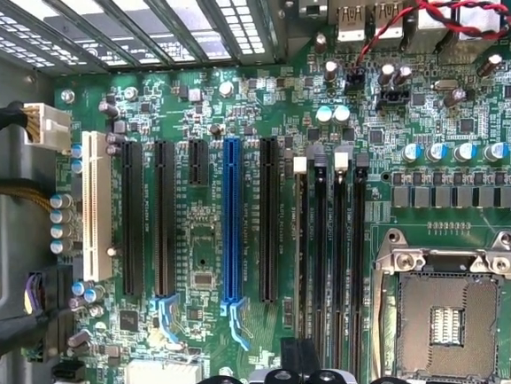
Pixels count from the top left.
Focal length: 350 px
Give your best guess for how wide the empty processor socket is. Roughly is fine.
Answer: 2 in
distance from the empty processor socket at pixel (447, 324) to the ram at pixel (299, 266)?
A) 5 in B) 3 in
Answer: B) 3 in
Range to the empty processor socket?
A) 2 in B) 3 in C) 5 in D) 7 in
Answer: D) 7 in
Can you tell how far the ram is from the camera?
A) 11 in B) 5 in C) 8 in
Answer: C) 8 in
